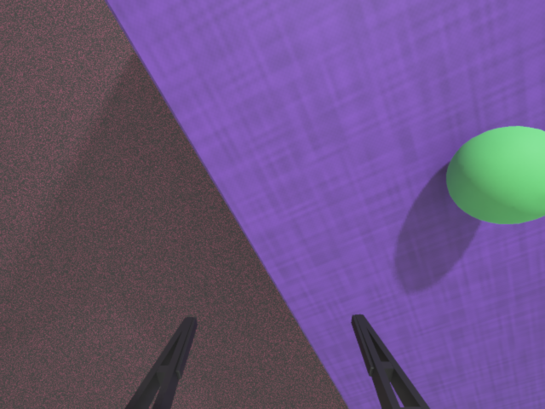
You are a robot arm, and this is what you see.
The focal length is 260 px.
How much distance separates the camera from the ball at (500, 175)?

13.6 centimetres

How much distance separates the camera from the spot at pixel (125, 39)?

86.0 centimetres

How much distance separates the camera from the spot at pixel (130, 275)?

123.0 centimetres

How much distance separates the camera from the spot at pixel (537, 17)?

14.9 centimetres

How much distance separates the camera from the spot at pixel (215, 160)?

17.9 centimetres

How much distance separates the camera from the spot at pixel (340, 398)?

161.6 centimetres

